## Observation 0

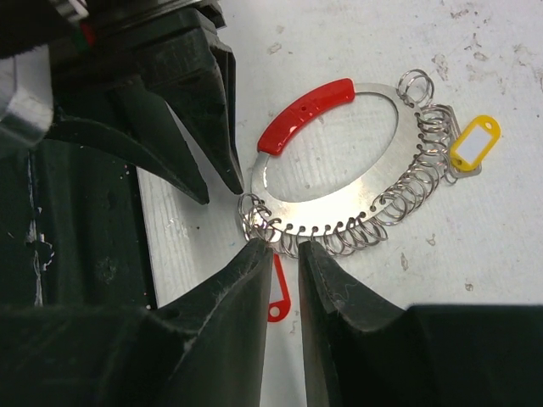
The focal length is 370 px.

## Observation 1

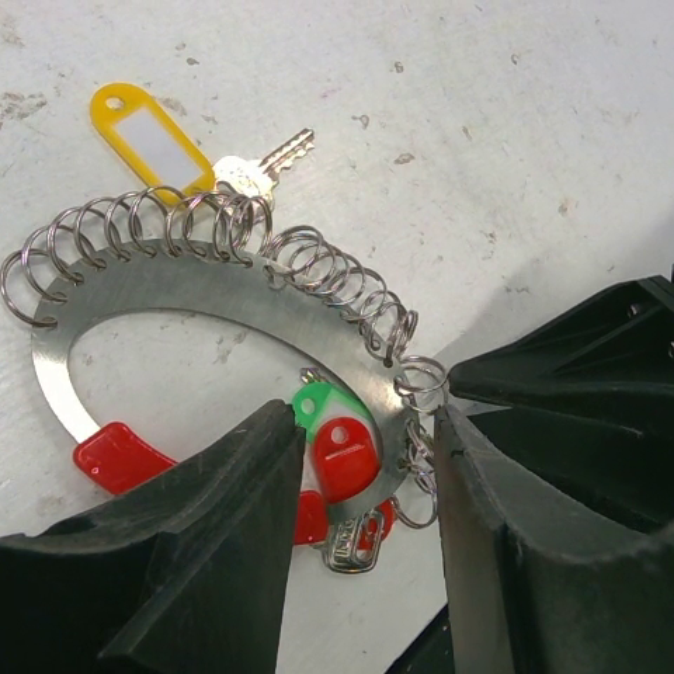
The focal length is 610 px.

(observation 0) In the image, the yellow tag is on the right.
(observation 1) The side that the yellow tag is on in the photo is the left.
